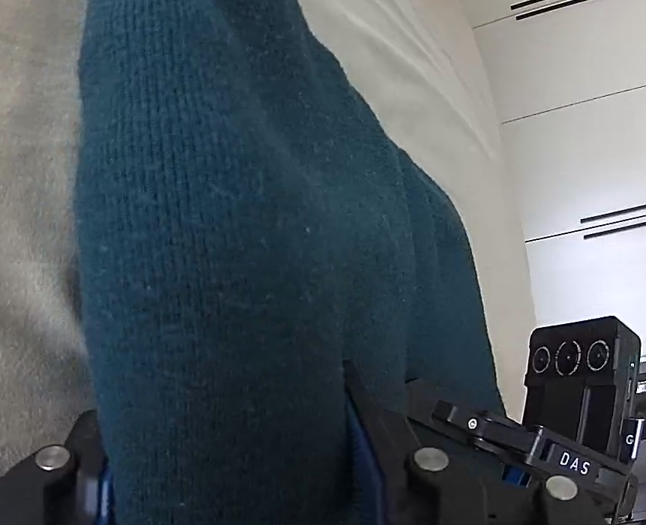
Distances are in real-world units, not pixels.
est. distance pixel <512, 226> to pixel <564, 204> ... 102.2 centimetres
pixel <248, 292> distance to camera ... 7.8 centimetres
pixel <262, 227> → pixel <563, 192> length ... 184.4 centimetres
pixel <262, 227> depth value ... 8.2 centimetres
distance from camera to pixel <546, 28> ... 166.5 centimetres
